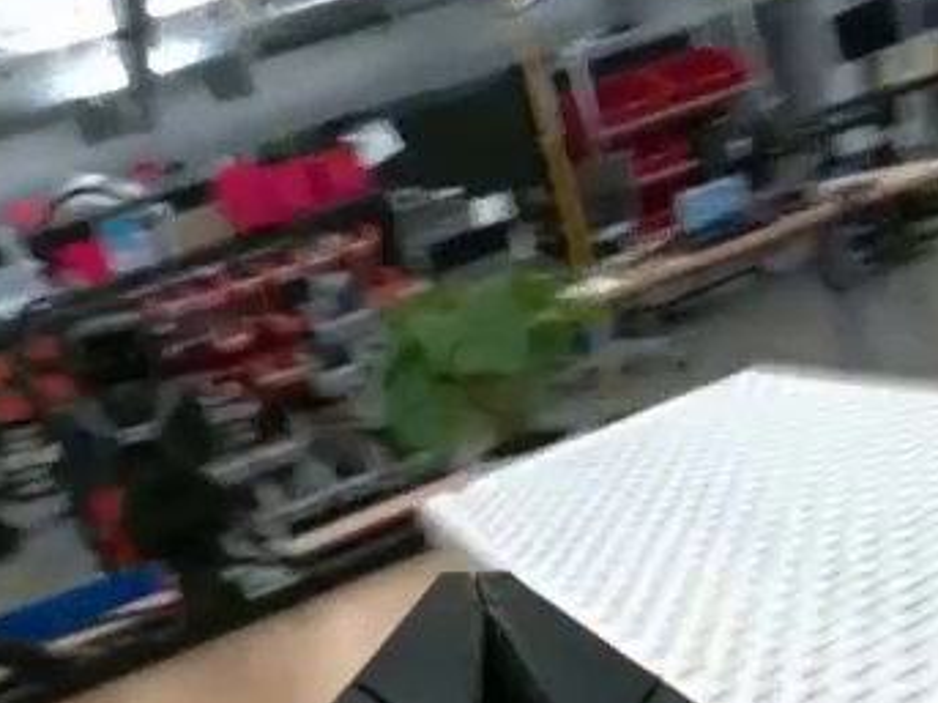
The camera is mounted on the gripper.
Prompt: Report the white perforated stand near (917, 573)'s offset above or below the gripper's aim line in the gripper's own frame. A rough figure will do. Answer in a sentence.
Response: It's 69 millimetres down.

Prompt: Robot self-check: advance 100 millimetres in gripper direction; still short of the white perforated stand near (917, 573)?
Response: Yes

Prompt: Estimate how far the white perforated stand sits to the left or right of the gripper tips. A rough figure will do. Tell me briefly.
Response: Looks like 149 millimetres right.

